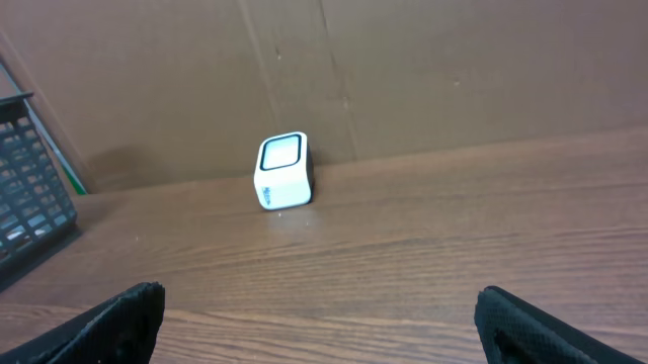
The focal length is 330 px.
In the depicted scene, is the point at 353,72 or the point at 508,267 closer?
the point at 508,267

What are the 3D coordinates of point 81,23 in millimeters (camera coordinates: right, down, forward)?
(-503, -331, 682)

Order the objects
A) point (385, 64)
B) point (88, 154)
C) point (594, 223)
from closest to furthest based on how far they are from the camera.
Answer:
point (594, 223) < point (385, 64) < point (88, 154)

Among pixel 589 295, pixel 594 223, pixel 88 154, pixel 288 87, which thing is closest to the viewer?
pixel 589 295

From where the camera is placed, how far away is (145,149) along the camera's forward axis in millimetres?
805

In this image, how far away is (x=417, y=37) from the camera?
519 millimetres

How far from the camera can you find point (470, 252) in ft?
1.143

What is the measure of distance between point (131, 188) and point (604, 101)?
3.403 ft

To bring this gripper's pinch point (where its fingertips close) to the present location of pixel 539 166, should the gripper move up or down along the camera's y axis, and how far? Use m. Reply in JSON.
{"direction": "up", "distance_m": 0.055}

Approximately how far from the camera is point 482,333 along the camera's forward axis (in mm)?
92

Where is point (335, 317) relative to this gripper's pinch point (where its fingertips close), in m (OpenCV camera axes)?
(0.014, 0.098, 0.223)

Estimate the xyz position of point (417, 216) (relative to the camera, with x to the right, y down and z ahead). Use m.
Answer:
(0.127, 0.047, 0.430)

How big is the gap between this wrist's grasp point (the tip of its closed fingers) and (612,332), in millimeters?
271

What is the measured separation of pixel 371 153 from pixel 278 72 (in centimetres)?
23.2

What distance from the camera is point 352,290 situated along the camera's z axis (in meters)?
0.344

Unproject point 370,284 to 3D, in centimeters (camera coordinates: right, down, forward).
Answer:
(5.2, 10.9, 34.5)

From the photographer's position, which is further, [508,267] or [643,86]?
[643,86]

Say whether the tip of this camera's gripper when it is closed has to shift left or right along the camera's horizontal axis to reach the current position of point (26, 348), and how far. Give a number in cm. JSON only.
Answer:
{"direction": "left", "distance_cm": 5.3}

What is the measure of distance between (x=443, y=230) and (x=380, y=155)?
0.268 meters

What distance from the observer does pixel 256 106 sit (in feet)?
2.164

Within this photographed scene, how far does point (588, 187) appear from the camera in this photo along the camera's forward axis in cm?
39.3

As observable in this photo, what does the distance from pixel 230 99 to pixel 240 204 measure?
8.82 inches

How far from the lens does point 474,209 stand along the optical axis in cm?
41.2

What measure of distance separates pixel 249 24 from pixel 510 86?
0.452 metres

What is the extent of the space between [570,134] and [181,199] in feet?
2.380

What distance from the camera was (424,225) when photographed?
0.409 metres

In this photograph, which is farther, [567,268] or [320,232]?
[320,232]
